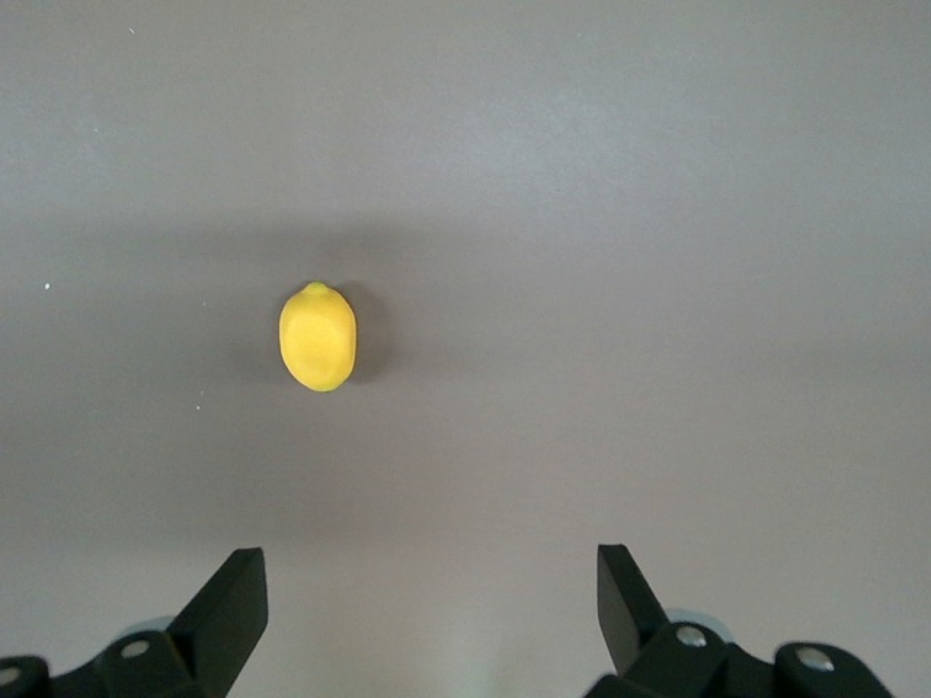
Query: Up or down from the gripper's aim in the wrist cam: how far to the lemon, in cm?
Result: up: 5.1
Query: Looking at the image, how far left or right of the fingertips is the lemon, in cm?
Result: left: 10.4
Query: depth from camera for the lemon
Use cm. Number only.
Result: 43.6
